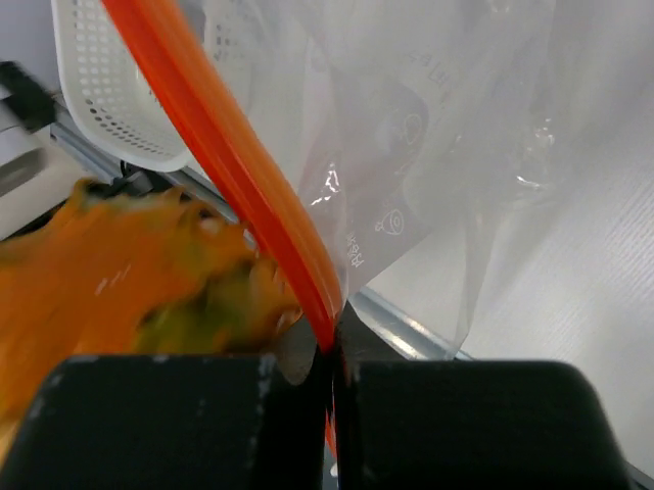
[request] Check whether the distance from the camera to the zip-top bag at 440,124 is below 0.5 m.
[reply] yes
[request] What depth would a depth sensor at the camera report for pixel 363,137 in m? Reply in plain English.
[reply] I'd estimate 0.312 m.
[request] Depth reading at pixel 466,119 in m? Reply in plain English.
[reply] I'd estimate 0.299 m.
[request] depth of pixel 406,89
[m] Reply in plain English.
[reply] 0.297 m or so.
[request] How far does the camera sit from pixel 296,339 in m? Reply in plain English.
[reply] Around 0.086 m.
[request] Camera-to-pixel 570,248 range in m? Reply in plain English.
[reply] Depth: 0.316 m.
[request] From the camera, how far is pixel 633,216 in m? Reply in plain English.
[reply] Roughly 0.282 m from the viewpoint.
